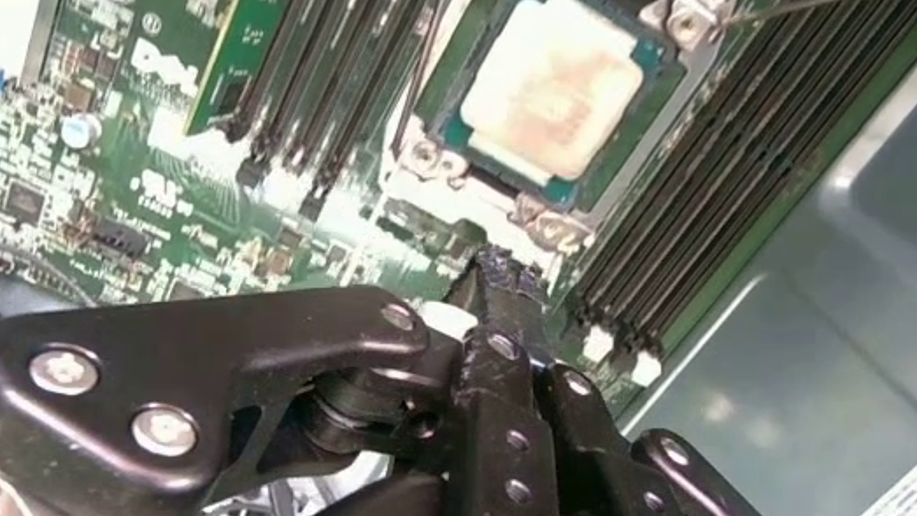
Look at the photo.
Edge to edge, the cpu spans 0.043 m.
